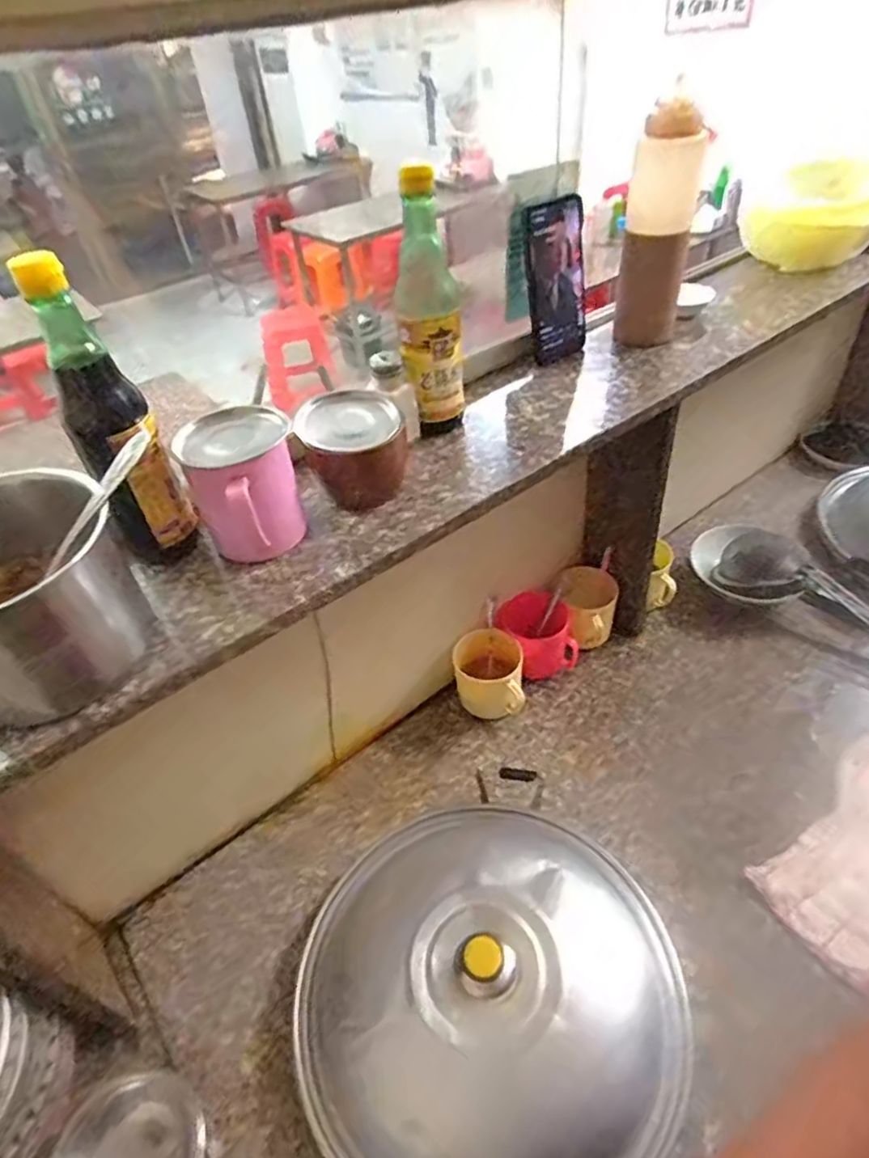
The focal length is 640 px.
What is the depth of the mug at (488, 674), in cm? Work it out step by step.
Edges: (488, 628), (488, 721)
Real size parallel to the image plane ≈ 13.4 cm
Apparent size = 721 - 628 = 93 px
Distance from the camera = focal length · real size / apparent size = 640 · 13.4 / 93 = 92.2 cm
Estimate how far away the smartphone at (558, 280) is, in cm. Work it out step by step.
Edges: (552, 198), (560, 360)
Real size parallel to the image plane ≈ 18.2 cm
Apparent size = √((560 - 552)² + (360 - 198)²) = 162 px
Distance from the camera = focal length · real size / apparent size = 640 · 18.2 / 162 = 71.9 cm
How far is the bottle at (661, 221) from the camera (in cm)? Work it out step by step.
Edges: (682, 96), (634, 348)
Real size parallel to the image plane ≈ 28.1 cm
Apparent size = √((682 - 634)² + (348 - 96)²) = 257 px
Distance from the camera = focal length · real size / apparent size = 640 · 28.1 / 257 = 70.0 cm
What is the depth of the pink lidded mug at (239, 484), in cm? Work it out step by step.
Edges: (225, 407), (252, 564)
Real size parallel to the image plane ≈ 12.6 cm
Apparent size = √((252 - 225)² + (564 - 407)²) = 159 px
Distance from the camera = focal length · real size / apparent size = 640 · 12.6 / 159 = 50.7 cm
